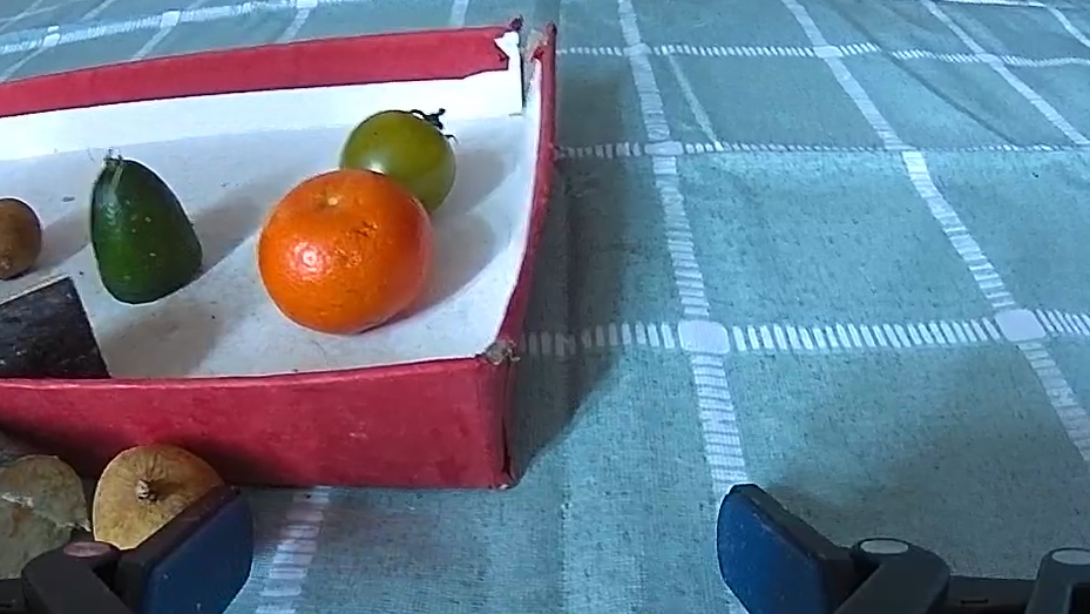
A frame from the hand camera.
In the photo, is the smaller orange at [346, 251] right or left of the small brown round fruit at [4, 237]?

right

Relative to the smaller orange at [346, 251], where is the dark green avocado-shaped fruit at [144, 237] along the camera's left/right, up/down and forward/back axes?

left by 63 millimeters, up by 6 millimeters, forward by 28 millimeters

Is the 100 millimeters finger gap wide enough to fit the smaller orange at [346, 251]?

yes

